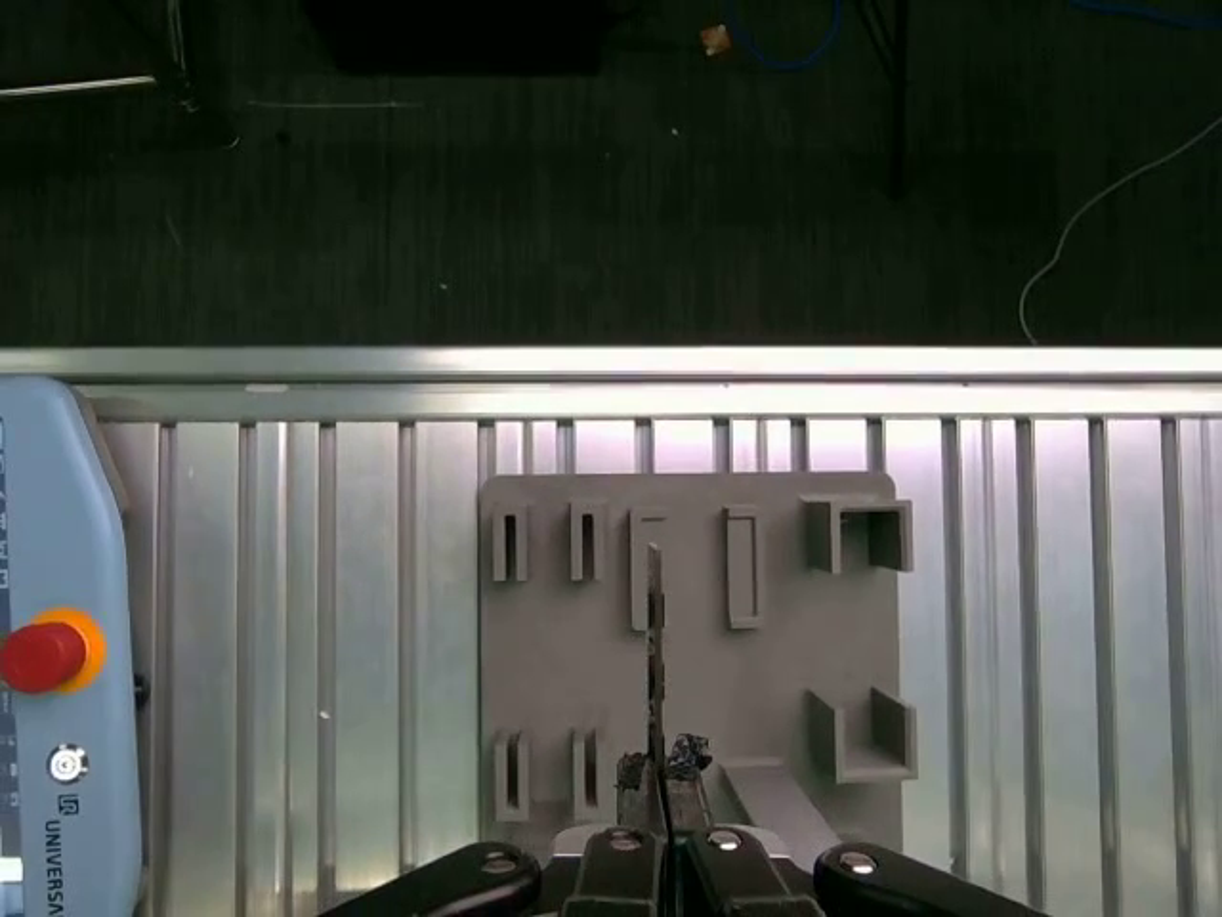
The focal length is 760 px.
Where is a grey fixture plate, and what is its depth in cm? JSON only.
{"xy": [795, 660], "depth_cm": 37.2}
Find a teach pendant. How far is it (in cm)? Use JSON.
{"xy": [60, 671], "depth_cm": 31.2}
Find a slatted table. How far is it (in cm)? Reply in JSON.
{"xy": [1070, 631], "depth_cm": 38.5}
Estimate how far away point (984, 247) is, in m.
1.204
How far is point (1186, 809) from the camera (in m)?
0.384
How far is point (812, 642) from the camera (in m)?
0.373
